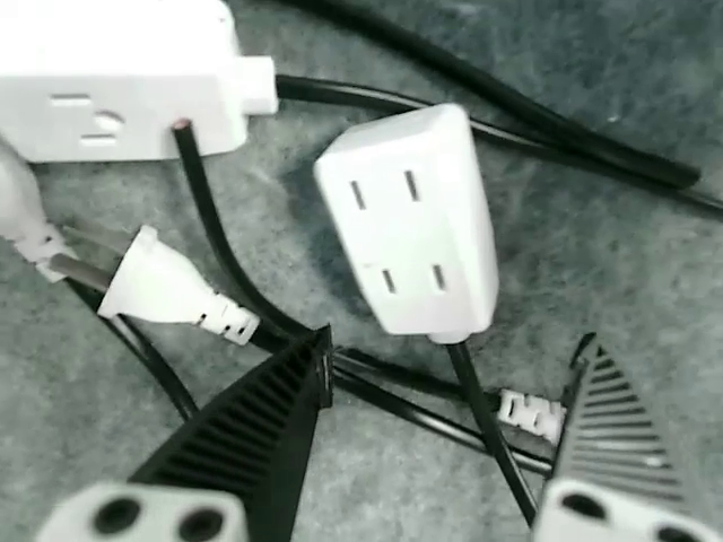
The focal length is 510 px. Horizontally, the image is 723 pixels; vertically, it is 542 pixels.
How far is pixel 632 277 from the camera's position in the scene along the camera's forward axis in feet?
0.444

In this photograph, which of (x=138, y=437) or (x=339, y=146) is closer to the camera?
(x=339, y=146)

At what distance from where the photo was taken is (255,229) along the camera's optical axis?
134 millimetres

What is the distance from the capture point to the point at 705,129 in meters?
0.118

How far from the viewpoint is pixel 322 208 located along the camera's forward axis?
131mm

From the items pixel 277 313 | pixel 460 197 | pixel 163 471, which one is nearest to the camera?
pixel 163 471

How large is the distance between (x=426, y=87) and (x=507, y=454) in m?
0.107

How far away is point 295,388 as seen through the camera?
108mm

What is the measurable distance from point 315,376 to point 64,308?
0.082 m

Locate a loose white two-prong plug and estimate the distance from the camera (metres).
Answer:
(159, 283), 0.132 metres

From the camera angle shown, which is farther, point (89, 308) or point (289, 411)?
point (89, 308)

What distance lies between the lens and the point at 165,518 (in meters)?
0.070

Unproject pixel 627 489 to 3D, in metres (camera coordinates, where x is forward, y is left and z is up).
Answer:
(0.076, -0.040, -0.033)

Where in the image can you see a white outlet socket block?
[407, 220]

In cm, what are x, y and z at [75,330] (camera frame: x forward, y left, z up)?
(15.1, 8.4, -1.7)

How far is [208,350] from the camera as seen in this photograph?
5.95 inches

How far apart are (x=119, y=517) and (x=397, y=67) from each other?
101 millimetres

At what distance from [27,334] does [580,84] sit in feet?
0.540

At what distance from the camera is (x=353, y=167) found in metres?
0.104
